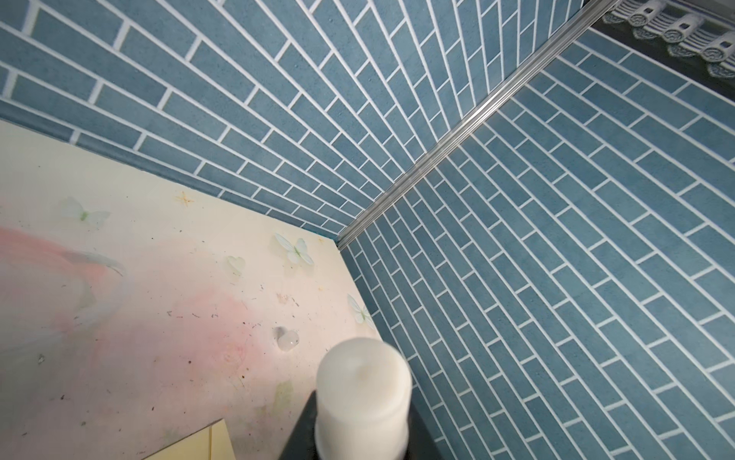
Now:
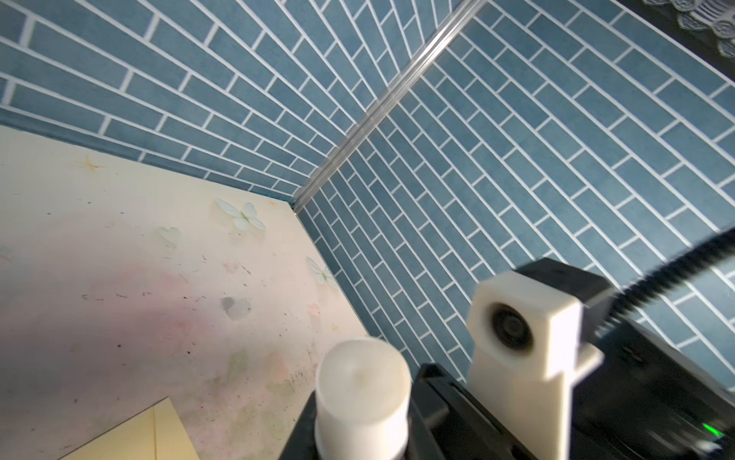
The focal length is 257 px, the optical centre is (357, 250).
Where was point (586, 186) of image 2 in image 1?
[653, 252]
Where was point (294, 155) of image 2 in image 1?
[345, 198]
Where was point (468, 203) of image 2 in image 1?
[517, 257]
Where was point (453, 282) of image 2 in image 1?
[498, 338]
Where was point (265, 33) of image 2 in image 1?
[338, 99]
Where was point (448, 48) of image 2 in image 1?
[499, 111]
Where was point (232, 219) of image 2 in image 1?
[286, 252]
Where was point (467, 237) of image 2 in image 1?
[516, 292]
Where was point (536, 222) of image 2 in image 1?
[595, 285]
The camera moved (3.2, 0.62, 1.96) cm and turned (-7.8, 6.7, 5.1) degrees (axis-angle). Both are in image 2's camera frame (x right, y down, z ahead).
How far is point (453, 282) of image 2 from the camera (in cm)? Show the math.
Match in image 1: (498, 338)
Lens distortion: small
Corrected for the turn = (498, 338) rotated by (7.8, -6.7, -5.1) degrees = (462, 286)
Parallax in x = 462 − 453 = 9 px, too small to triangulate
Depth by eye ≈ 64.8 cm
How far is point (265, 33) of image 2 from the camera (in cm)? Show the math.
Match in image 1: (338, 99)
Lens distortion: small, but non-square pixels can throw off triangulation
Depth by eye ≈ 43.1 cm
